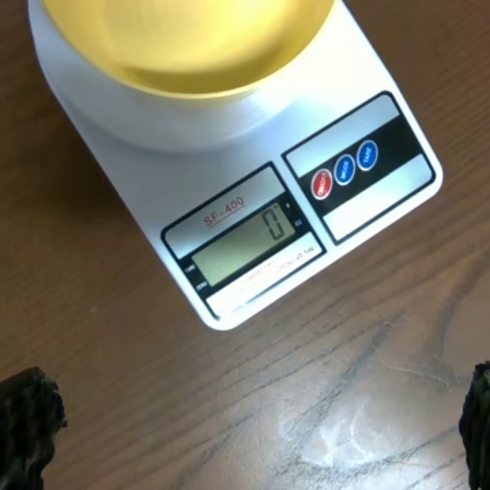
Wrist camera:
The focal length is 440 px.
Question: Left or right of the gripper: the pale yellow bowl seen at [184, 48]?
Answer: left

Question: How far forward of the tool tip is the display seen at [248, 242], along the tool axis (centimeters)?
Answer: 13.2 cm

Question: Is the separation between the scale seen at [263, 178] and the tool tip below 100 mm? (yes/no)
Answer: no

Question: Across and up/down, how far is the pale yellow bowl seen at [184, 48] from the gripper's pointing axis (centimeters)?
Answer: left 3.7 cm and up 6.4 cm

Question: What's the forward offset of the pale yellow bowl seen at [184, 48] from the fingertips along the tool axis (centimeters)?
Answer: 15.1 cm

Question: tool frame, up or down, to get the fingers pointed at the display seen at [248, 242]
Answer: down

